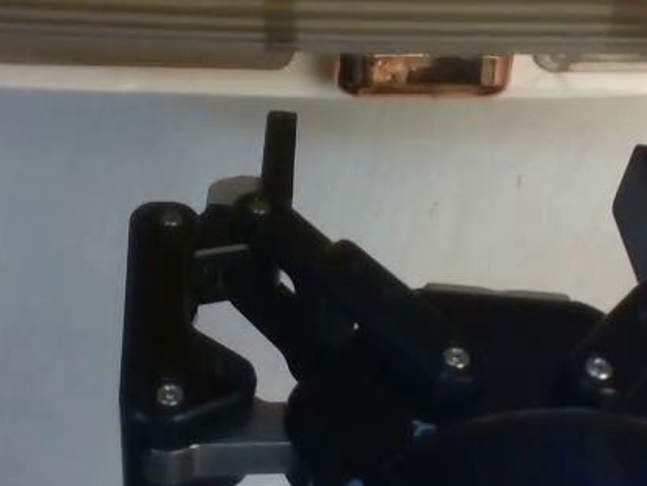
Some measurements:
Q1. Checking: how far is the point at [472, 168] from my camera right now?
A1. 41.0 cm.

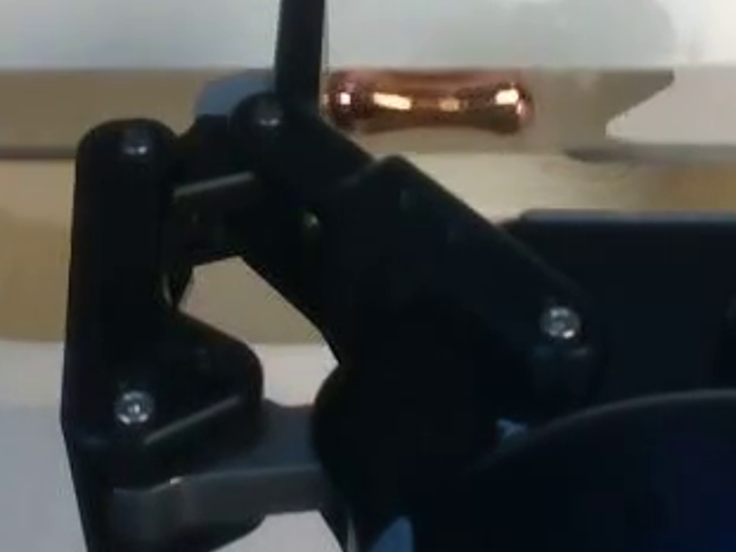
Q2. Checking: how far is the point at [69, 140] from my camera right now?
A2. 28.9 cm.

